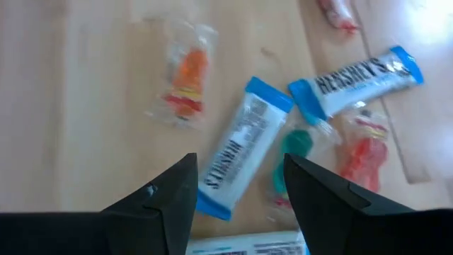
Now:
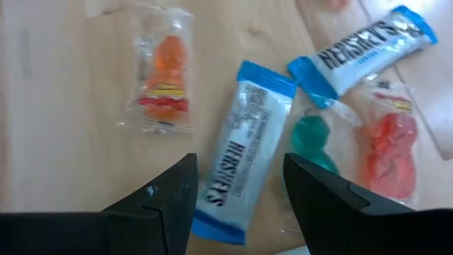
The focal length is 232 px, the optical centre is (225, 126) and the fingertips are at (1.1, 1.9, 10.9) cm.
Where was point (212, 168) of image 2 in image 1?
[213, 158]
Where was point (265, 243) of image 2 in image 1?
[246, 223]
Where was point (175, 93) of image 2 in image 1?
[194, 95]
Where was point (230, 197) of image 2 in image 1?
[224, 183]
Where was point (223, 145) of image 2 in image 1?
[224, 142]
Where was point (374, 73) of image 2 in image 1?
[361, 102]
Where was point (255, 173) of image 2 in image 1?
[247, 168]
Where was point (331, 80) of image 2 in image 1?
[322, 103]
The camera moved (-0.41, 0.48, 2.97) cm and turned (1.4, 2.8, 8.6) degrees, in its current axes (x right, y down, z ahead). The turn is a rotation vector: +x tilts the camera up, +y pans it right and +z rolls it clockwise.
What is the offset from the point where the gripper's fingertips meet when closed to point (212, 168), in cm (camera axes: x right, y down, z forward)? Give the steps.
Match in image 1: (213, 158)
Lens distortion: small
Without the rotation = (213, 158) rotated by (-1.4, -2.8, -8.6) degrees = (207, 166)
Parallax in x = 207 - 212 = -5 px, too small to triangulate
Depth: about 10.9 cm
Right of the camera = (x - centre x) * depth / focal length = (212 - 225) * 10.9 / 232 = -0.6 cm
Down from the camera = (y - centre y) * depth / focal length = (168 - 126) * 10.9 / 232 = 2.0 cm
From the fingertips = (right, down, depth) - fingertips = (-0.6, 2.0, 10.9) - (1.1, 1.9, 10.9) = (-1.7, 0.1, 0.0) cm
Between the fingers? yes
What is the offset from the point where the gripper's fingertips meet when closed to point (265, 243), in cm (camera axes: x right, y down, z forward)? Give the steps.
Match in image 1: (246, 223)
Lens distortion: small
Without the rotation = (246, 223) rotated by (-1.4, -2.8, -8.6) degrees = (250, 226)
Parallax in y = 226 - 243 = -17 px
Pixels from centre = 226 - 126 = 100 px
Depth = (focal length * move down - pixels from centre * move ahead) / parallax = (232 * 0.48 - 100 * 2.97) / (-17) = (111.36 - 297) / (-17) = -185.64 / (-17) = 10.9 cm
Right of the camera = (x - centre x) * depth / focal length = (265 - 225) * 10.9 / 232 = 1.9 cm
Down from the camera = (y - centre y) * depth / focal length = (243 - 126) * 10.9 / 232 = 5.5 cm
From the fingertips = (right, down, depth) - fingertips = (1.9, 5.5, 10.9) - (1.1, 1.9, 10.9) = (0.8, 3.6, 0.0) cm
Between the fingers? no
